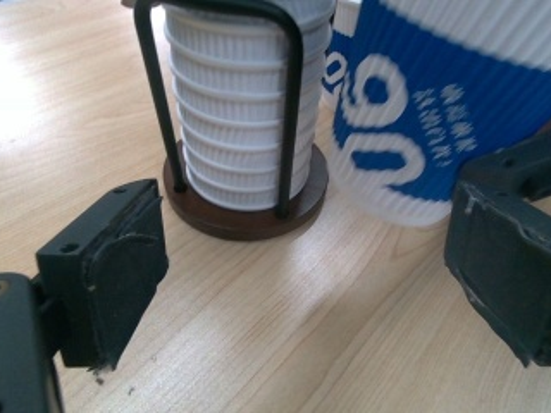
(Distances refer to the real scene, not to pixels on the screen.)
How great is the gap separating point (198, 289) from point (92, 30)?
33.5cm

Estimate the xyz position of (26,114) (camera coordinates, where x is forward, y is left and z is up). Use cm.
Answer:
(28.9, 19.1, 7.1)

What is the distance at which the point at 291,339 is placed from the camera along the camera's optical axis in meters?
0.18

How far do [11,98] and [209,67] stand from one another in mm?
234

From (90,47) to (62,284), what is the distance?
36.7 cm

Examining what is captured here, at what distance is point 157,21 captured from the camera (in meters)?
0.41

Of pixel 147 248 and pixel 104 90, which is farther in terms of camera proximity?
pixel 104 90

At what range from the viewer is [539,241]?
0.07 m

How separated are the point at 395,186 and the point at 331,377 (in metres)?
0.10

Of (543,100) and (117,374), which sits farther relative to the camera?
(117,374)

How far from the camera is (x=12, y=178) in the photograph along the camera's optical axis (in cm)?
24.4

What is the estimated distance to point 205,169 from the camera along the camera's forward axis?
206 mm

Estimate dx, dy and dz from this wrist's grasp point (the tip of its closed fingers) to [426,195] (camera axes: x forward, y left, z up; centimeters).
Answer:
(1.3, -3.8, 0.6)

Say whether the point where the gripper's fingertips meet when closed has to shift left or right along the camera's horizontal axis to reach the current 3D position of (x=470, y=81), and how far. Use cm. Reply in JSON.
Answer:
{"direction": "right", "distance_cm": 3.8}

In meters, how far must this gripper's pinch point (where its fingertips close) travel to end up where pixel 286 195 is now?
0.10

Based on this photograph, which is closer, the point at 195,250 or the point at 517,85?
the point at 517,85

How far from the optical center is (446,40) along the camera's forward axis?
0.09 meters

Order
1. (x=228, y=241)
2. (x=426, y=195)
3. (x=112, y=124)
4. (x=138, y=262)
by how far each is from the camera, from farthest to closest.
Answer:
(x=112, y=124)
(x=228, y=241)
(x=426, y=195)
(x=138, y=262)

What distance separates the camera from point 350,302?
19.7 cm

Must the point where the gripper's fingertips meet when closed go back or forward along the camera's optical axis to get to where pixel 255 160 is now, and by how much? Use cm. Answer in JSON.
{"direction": "forward", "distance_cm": 8.2}

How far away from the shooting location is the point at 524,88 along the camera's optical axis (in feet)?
0.30

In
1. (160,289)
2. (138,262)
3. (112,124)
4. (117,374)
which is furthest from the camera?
(112,124)

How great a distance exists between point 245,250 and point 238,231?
1.2 centimetres

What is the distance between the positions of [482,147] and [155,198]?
9.4 cm

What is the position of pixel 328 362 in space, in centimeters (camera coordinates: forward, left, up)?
(17.5, -2.5, -7.4)

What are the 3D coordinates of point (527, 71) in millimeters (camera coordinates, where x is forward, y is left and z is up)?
(89, -61, 33)

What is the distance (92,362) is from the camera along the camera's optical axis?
7.6cm
